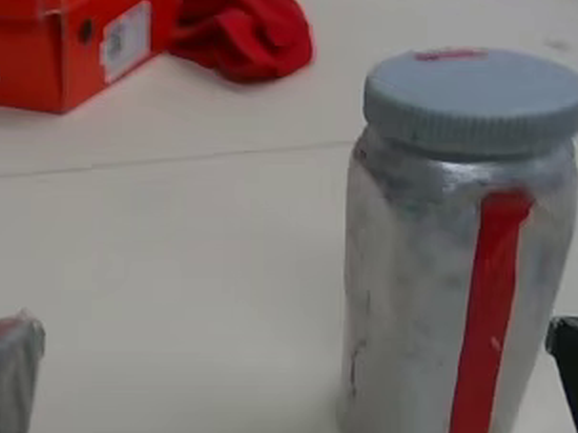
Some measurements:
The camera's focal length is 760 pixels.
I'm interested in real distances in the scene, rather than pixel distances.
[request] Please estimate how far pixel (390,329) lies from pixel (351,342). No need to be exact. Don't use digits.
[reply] two centimetres
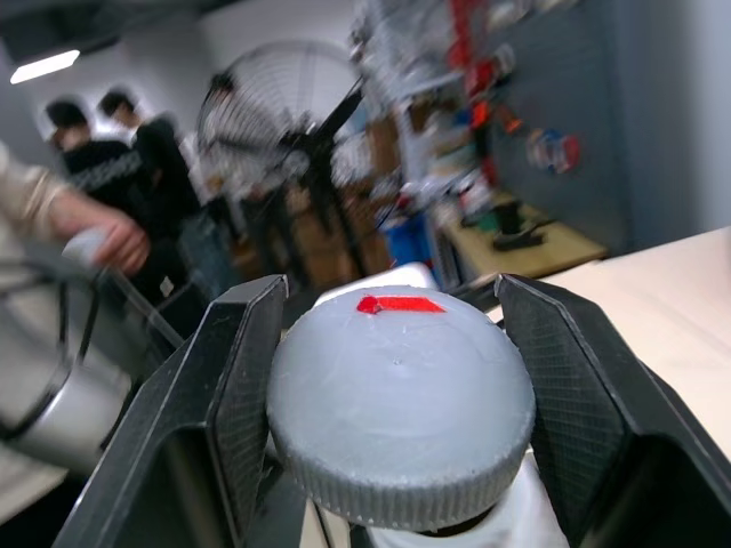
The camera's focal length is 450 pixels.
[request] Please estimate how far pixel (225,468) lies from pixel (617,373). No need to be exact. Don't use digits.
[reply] six centimetres
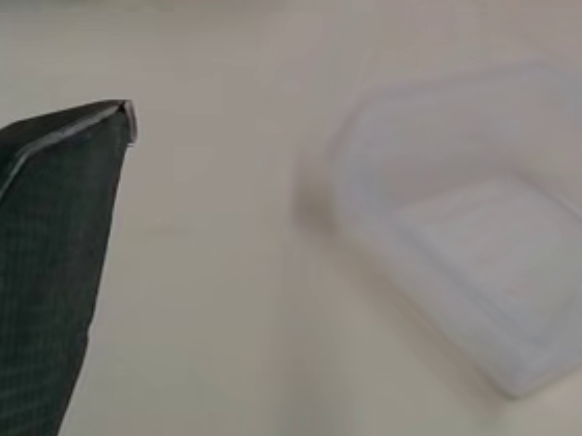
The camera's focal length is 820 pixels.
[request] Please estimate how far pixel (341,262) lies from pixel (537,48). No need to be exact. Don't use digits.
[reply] twenty-four centimetres
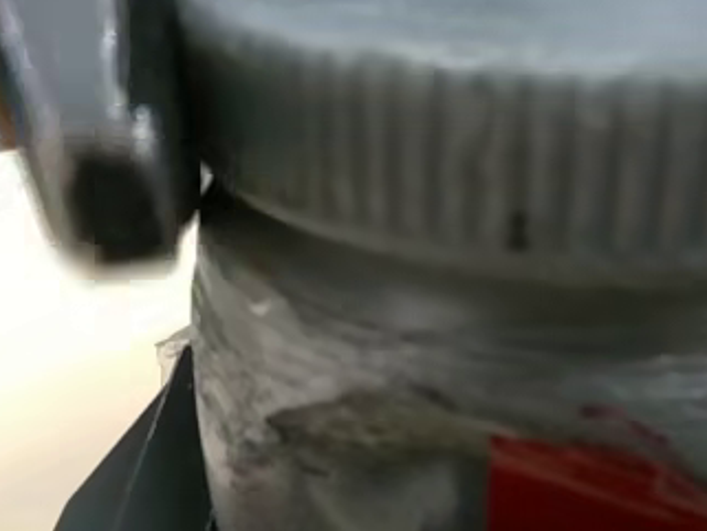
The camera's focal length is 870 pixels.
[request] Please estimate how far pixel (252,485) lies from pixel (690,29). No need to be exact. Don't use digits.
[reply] four centimetres
